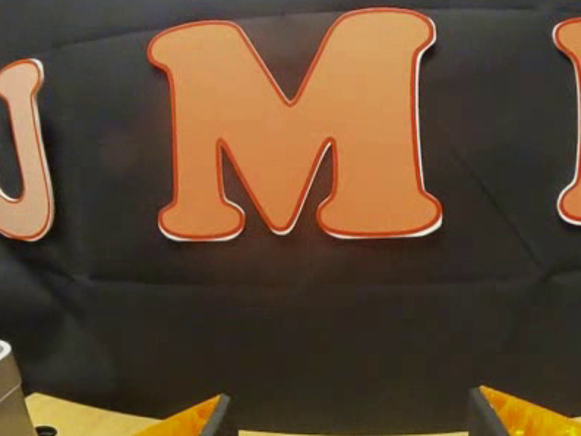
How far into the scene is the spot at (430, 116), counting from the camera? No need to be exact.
0.53 m
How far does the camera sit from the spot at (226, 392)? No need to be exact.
0.67 m
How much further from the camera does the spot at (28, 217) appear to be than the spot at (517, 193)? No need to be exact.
0.13 m
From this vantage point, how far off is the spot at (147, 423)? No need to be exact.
0.70 m
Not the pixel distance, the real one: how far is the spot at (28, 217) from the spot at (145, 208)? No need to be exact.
0.22 m
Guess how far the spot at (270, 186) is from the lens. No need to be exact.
0.58 m
